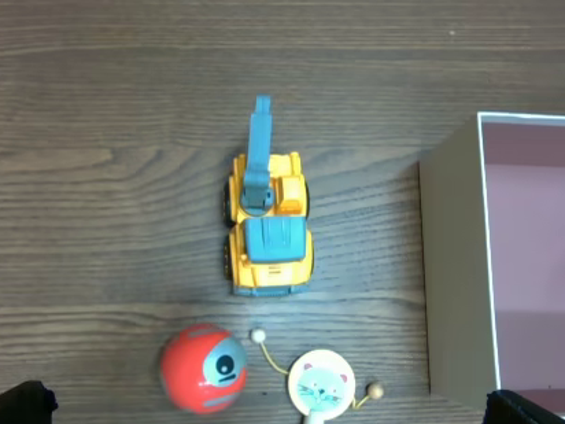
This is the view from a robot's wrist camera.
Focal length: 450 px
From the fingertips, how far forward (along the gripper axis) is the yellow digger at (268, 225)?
About 19.0 centimetres.
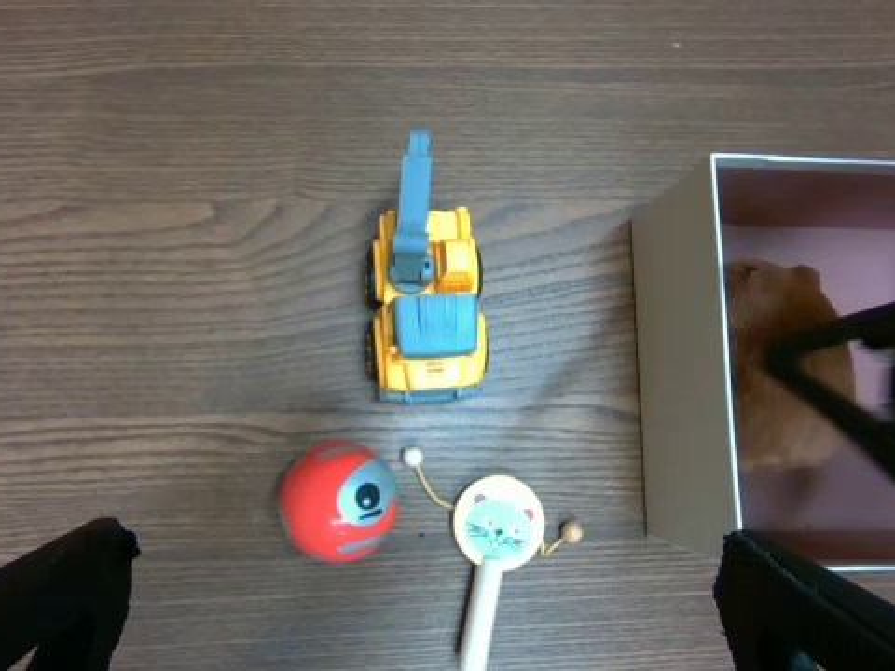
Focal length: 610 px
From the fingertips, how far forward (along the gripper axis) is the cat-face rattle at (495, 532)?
About 17.8 centimetres.
